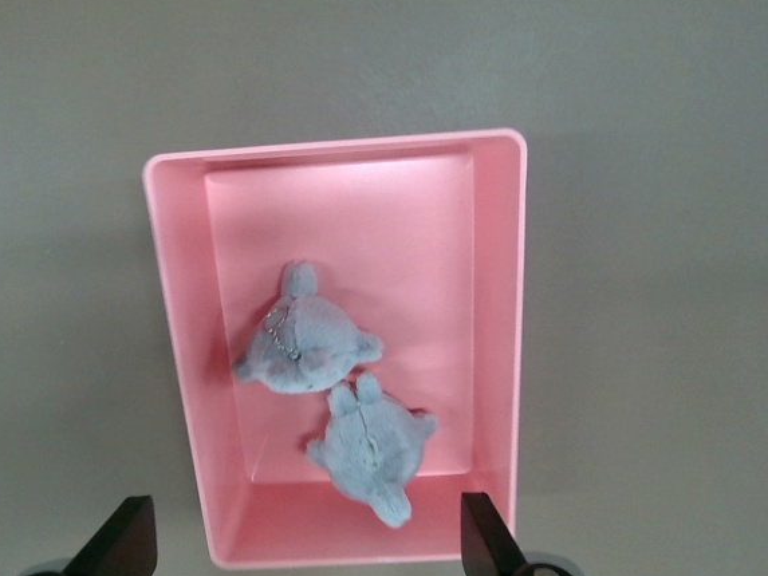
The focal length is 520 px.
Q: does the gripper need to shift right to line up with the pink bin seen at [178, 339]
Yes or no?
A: No.
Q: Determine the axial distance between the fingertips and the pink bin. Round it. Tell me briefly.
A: 0.21 m in the pointing direction.
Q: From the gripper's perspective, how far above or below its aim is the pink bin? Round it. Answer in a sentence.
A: Go 0.02 m up.
